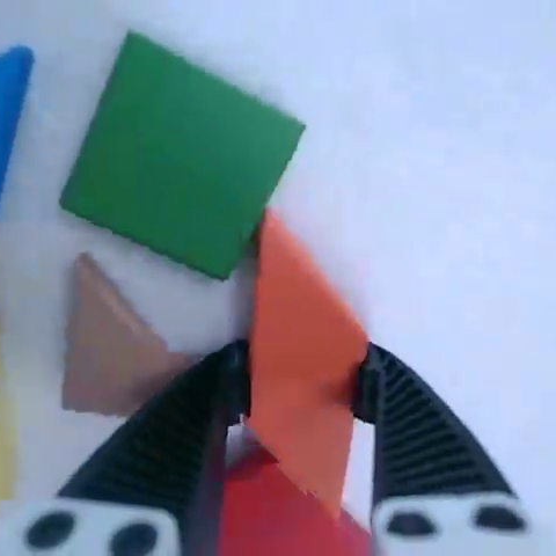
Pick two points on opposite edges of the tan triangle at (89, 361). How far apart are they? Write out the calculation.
Physical size ≈ 2.3 cm
Opposite edges: (62, 391), (136, 311)
Apparent size = √((136 − 62)² + (391 − 311)²) = 109 px
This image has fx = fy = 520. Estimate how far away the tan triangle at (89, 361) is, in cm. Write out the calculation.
Distance = focal length × physical size / apparent size = 520 × 2.3 / 109 = 11.0 cm
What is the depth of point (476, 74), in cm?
10.1
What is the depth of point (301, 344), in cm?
10.9
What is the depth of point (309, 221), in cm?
10.7
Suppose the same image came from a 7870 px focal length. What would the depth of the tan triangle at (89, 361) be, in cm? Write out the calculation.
Distance = focal length × physical size / apparent size = 7870 × 2.3 / 109 = 166.1 cm
